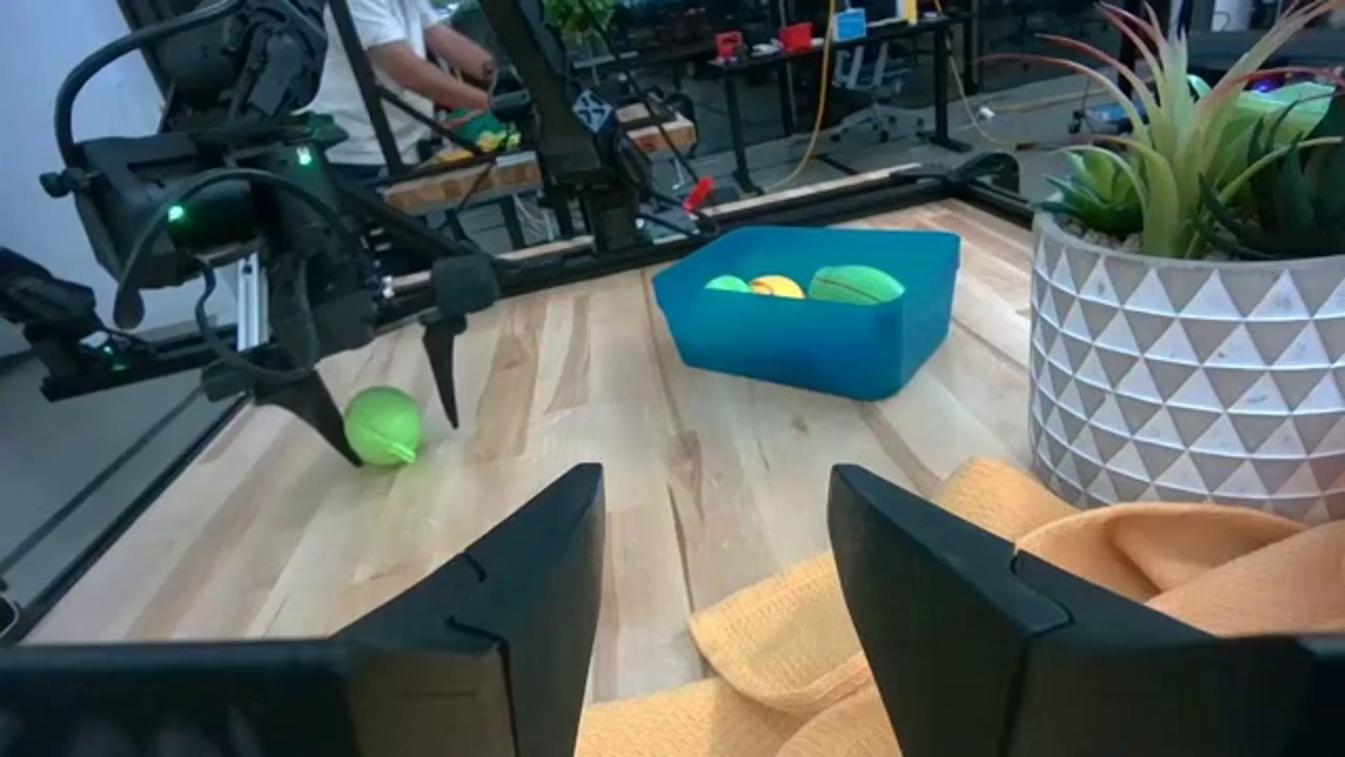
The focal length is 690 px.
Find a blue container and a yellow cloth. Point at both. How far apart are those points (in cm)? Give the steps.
Blue container: at (837, 348), depth: about 40.8 cm
Yellow cloth: at (1226, 566), depth: about 23.0 cm
Offset in the image plane: about 12.1 cm
Depth offset = 40.8 - 23.0 = 17.8 cm
Total distance = sqrt(offset in the image plane^2 + depth offset^2) = sqrt(12.1^2 + 17.8^2) = 21.5 cm
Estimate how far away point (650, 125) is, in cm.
165.1
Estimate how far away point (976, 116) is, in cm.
472.4
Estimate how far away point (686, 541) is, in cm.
34.1
